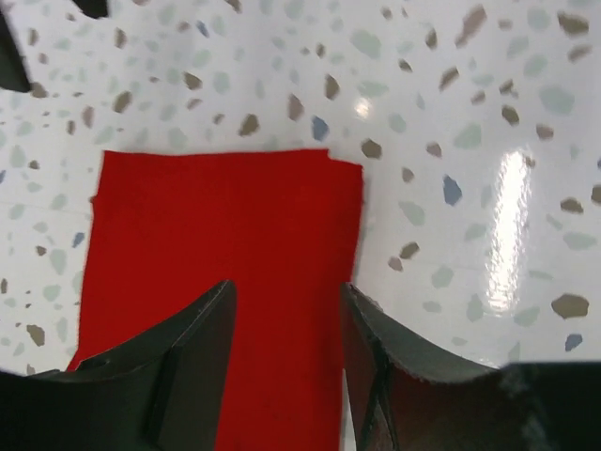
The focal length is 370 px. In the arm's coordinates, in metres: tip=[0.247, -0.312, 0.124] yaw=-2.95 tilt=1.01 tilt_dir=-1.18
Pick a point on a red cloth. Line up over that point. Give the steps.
Red cloth: at (268, 221)
Going straight down, the gripper lands at: (341, 285)
Gap right in the image ≈ -0.051 m
Gap up in the image ≈ 0.046 m
Image right, in the arm's axes = (cos(yaw), sin(yaw)) = (cos(-2.95), sin(-2.95)) = (-0.982, -0.190)
Image up, in the arm's axes = (-sin(yaw), cos(yaw)) = (0.190, -0.982)
Move = gap right · image right + gap up · image up = -0.051 · (-0.982, -0.190) + 0.046 · (0.190, -0.982) = (0.059, -0.035) m
New position = tip + move = (0.247, -0.312) + (0.059, -0.035) = (0.306, -0.347) m
Length of the move = √(0.059² + (-0.035)²) = 0.069 m
Lined up to begin with (within 0.02 m)? 0.069 ≥ 0.02, so no
